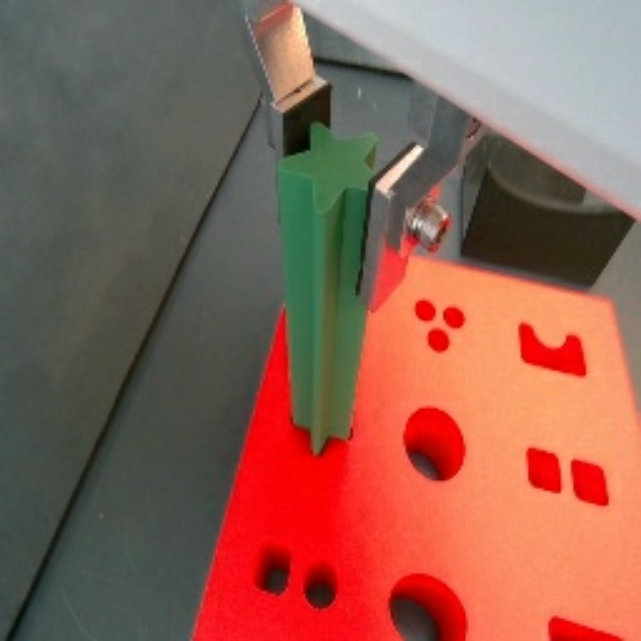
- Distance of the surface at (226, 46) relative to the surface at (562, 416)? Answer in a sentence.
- Taking depth into account, the surface at (562, 416) and the surface at (226, 46) are 43.7 cm apart.
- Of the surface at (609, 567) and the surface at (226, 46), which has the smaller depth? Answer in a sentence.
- Looking at the surface at (609, 567) and the surface at (226, 46), the camera sits closer to the surface at (609, 567).
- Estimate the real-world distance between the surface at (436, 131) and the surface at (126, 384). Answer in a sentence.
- The distance separating the surface at (436, 131) and the surface at (126, 384) is roughly 28.5 cm.
